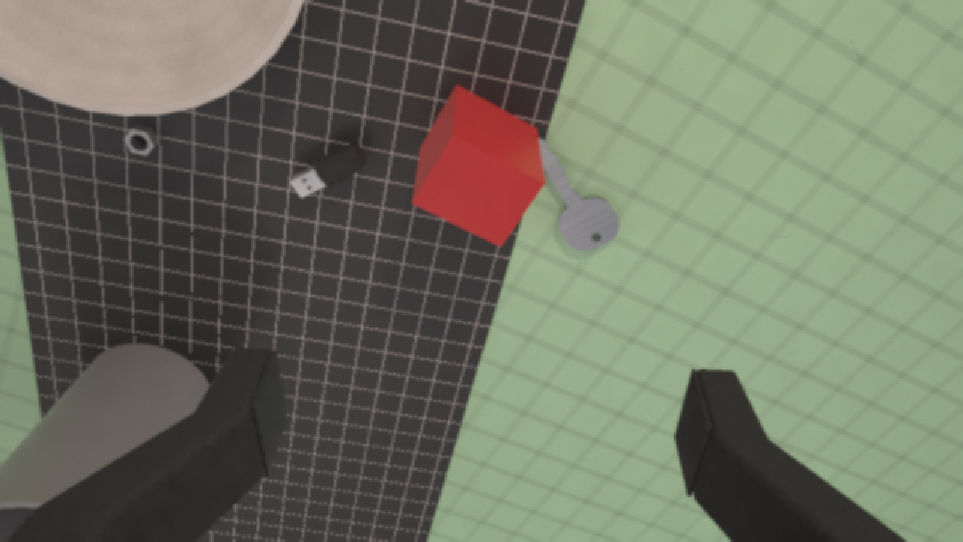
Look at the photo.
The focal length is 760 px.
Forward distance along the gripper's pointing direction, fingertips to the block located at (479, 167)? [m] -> About 0.116 m along the axis.
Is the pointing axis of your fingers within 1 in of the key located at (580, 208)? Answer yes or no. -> no
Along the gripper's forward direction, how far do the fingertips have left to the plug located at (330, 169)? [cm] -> About 14.8 cm.
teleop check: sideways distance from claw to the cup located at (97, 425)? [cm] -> It comes to 15.5 cm to the left.
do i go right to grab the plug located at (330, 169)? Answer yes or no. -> no
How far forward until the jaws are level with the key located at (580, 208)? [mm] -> About 158 mm, forward only.
